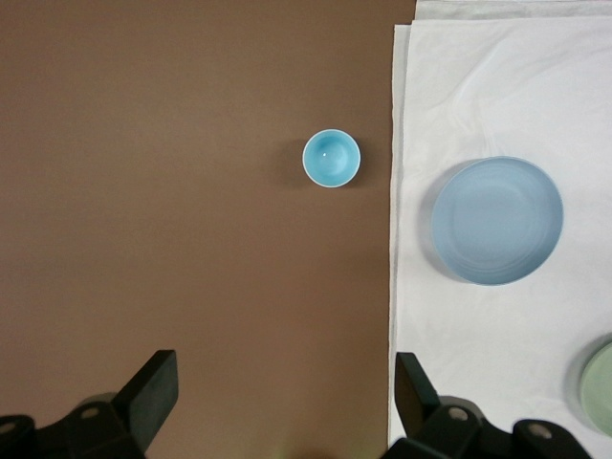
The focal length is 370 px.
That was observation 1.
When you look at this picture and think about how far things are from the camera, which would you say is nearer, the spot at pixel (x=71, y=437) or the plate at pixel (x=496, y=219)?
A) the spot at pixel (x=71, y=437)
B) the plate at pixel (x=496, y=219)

A

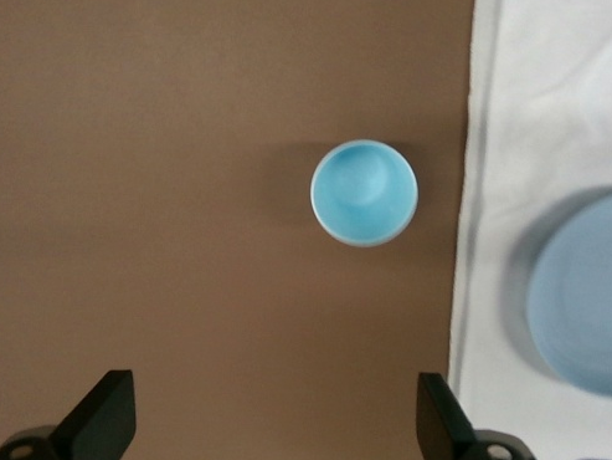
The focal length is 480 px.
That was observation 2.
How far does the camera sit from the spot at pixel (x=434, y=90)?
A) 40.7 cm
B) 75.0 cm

A

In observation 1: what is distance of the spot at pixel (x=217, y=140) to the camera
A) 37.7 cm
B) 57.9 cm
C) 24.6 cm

B

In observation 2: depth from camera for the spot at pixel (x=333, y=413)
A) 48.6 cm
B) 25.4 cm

A

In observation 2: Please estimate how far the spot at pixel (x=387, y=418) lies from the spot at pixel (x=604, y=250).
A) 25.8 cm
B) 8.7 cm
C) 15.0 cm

A

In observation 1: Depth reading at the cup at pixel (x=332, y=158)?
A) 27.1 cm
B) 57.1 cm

B

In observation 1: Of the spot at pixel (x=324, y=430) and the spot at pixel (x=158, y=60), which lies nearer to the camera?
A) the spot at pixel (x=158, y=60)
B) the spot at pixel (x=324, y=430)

A

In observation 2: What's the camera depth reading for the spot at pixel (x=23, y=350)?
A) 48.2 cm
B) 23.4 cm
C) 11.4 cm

A

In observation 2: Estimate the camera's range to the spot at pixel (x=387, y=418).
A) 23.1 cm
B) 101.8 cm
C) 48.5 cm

C

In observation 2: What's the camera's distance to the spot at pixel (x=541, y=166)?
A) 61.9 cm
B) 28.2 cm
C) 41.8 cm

C

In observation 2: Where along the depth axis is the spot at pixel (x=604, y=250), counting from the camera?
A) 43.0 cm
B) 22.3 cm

A

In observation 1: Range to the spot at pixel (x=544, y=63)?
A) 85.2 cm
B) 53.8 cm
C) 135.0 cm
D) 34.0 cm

B

